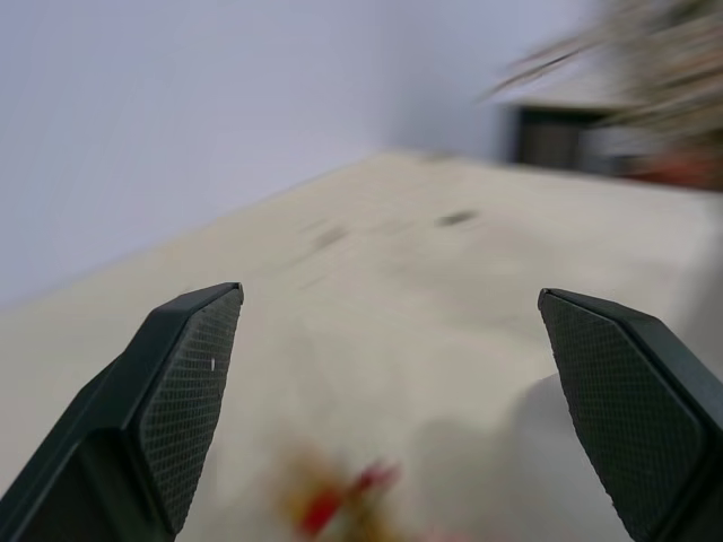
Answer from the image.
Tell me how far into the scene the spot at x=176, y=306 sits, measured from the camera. 0.079m.
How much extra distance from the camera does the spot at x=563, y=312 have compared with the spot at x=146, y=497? 0.033m.
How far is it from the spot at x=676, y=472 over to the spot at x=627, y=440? 0.010m.
